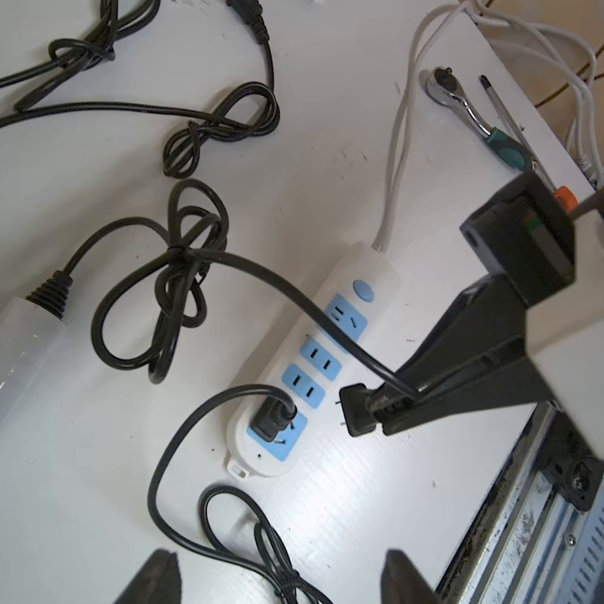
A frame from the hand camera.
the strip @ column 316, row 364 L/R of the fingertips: right
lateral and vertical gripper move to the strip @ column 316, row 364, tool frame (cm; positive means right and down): 2.6, 5.0
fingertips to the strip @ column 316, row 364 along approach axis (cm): 18.7
